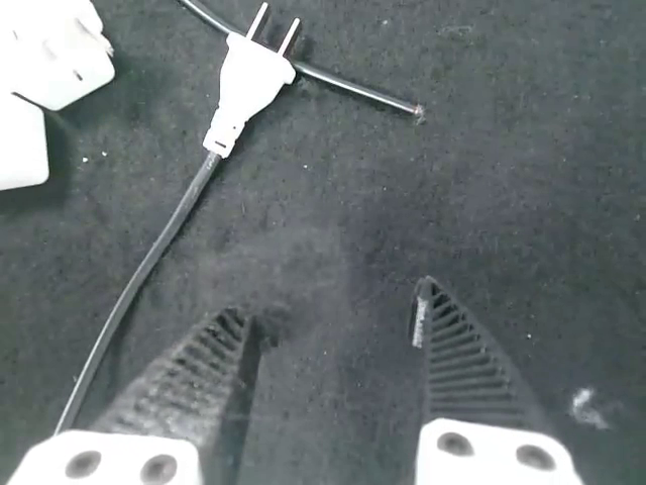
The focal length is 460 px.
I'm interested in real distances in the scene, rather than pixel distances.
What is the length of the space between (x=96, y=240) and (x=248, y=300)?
62mm

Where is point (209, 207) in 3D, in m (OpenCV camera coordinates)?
(-0.039, -0.010, 0.167)

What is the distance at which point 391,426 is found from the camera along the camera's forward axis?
155 mm

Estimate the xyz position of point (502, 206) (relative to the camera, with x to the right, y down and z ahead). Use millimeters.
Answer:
(62, -10, 154)

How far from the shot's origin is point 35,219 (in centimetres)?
17.5

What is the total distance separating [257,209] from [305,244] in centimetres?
2.1

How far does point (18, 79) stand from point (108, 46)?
3.3 centimetres

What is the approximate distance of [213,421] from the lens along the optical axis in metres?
0.087

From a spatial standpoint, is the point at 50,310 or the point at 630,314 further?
the point at 50,310

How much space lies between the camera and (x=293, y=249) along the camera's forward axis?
0.162 meters

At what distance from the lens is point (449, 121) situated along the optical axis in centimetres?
15.8

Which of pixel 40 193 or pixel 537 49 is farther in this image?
pixel 40 193

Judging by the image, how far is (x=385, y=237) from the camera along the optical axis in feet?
0.519

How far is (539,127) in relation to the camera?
15.4cm

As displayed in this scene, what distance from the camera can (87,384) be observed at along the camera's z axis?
16.9 cm

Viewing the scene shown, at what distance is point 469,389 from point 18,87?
17.2 cm

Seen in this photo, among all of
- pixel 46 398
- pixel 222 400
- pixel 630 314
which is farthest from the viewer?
pixel 46 398

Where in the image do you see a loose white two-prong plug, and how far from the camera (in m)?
(247, 76), 0.158 m
